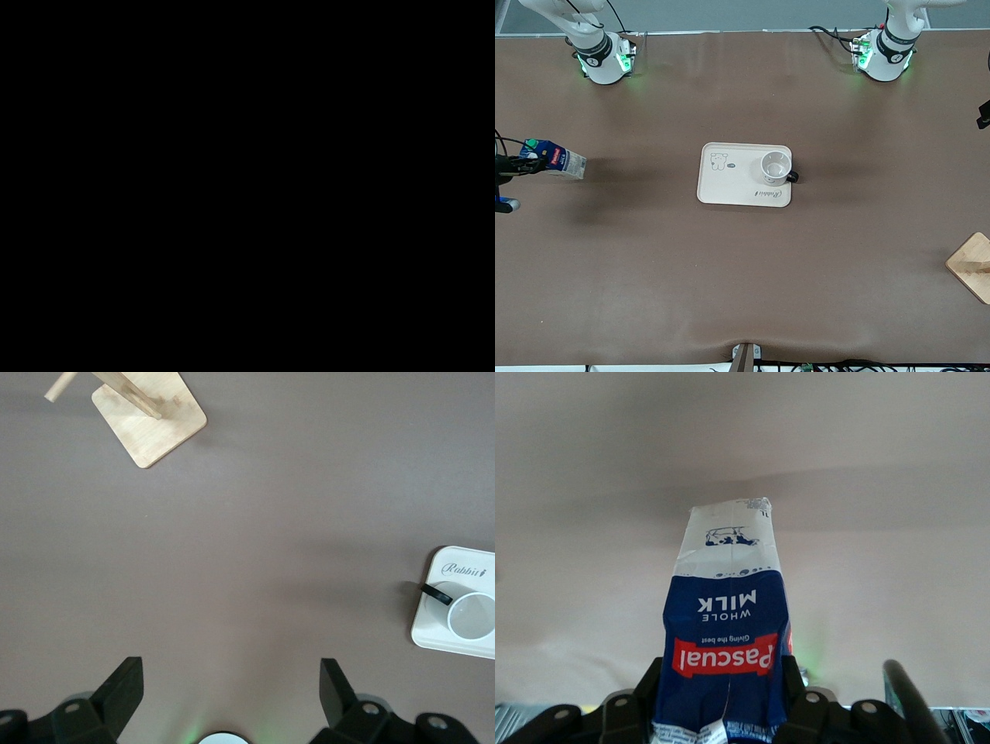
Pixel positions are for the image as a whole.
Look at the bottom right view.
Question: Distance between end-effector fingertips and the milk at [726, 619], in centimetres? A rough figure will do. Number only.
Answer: 3

